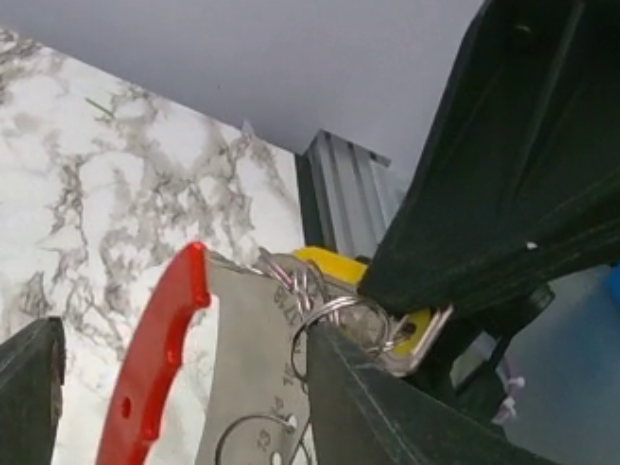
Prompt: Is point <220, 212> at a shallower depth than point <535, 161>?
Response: nope

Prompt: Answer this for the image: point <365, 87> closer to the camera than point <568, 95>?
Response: nope

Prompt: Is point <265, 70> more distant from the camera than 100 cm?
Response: nope

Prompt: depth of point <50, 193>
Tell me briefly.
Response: Approximately 52 cm.

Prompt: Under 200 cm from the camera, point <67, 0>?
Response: yep

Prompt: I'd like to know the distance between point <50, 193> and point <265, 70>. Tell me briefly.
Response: approx 32 cm

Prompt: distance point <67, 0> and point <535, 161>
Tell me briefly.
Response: Straight line: 63 cm.

